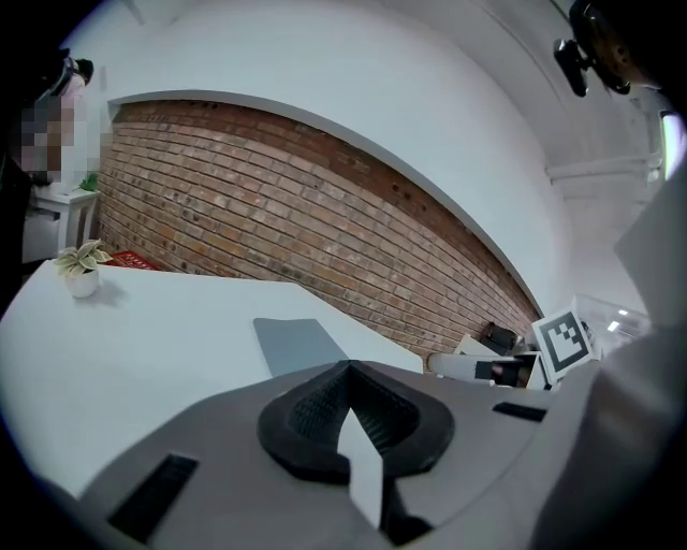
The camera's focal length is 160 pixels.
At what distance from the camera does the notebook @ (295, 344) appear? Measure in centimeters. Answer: 29.9
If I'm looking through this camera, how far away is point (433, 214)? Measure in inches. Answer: 31.5
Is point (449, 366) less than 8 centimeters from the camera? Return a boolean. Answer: false
